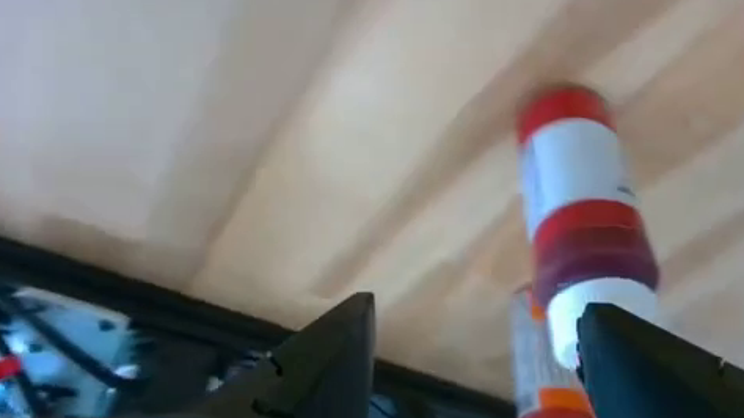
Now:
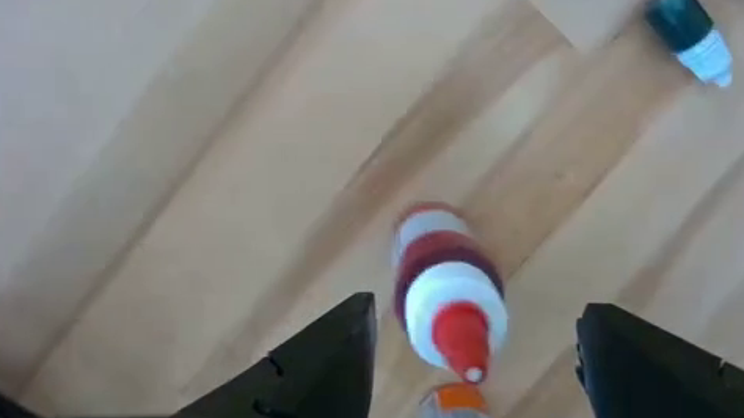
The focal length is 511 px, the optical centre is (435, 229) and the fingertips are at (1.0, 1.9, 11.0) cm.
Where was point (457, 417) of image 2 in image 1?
[544, 335]
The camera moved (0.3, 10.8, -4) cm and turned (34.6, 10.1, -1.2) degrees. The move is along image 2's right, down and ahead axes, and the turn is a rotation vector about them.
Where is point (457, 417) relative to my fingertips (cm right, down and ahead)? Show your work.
In image 1: (544, 335)
Lens distortion: small
With the camera's turn undone = (544, 335) rotated by (-34.6, -10.1, 1.2) degrees = (467, 757)
Disparity in y = 757 − 417 = 340 px
Pixels from centre = 757 − 229 = 528 px
Depth = (focal length × move down − pixels from centre × move ahead) / disparity = (511 × 10.8 − 528 × (-4)) / 340 = (5518.8 − (-2112)) / 340 = 7630.8 / 340 = 22.4 cm
Right of the camera = (x − centre x) × depth / focal length = (457 − 435) × 22.4 / 511 = 1.0 cm
Down from the camera = (y − centre y) × depth / focal length = (417 − 229) × 22.4 / 511 = 8.2 cm
From the fingertips = (right, down, depth) − fingertips = (1.0, 8.2, 22.4) − (1.0, 1.9, 11.0) = (0.0, 6.3, 11.4) cm
Between the fingers? no
